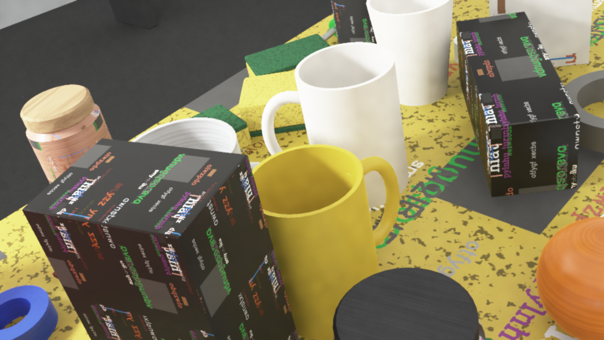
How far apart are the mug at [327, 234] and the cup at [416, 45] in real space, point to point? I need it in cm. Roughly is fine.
29 centimetres.

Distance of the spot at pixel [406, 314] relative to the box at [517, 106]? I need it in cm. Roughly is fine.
25 centimetres.

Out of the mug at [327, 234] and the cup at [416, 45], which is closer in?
The mug.

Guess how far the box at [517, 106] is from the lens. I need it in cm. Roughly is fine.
53 centimetres.

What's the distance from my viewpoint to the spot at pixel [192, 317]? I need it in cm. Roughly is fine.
35 centimetres.

